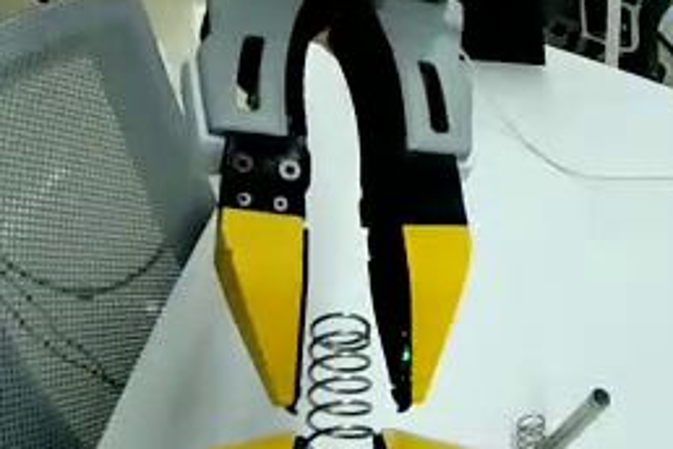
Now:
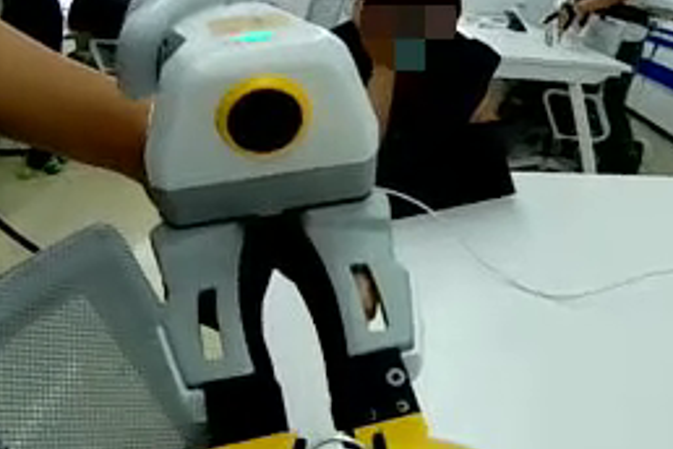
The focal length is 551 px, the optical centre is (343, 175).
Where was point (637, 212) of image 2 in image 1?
[660, 117]
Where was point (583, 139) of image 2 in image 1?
[610, 45]
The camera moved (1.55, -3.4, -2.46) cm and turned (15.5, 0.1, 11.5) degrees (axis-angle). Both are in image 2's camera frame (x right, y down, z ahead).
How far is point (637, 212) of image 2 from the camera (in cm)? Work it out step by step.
Same point in image 1: (660, 117)
Lens distortion: too large to triangulate
Depth: about 70.0 cm
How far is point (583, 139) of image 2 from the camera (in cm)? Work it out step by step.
Same point in image 1: (610, 45)
Lens distortion: too large to triangulate
Depth: about 217.0 cm
